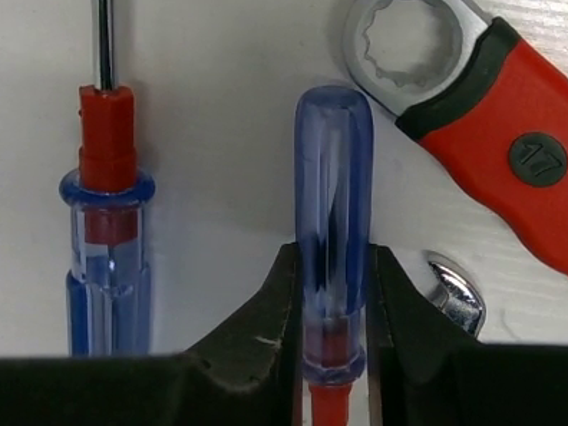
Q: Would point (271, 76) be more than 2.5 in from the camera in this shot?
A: yes
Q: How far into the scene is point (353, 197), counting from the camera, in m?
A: 0.135 m or so.
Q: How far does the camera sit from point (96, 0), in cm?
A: Around 14.1 cm.
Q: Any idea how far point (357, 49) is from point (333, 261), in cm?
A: Estimated: 5.2 cm.
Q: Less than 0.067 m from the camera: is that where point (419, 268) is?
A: no
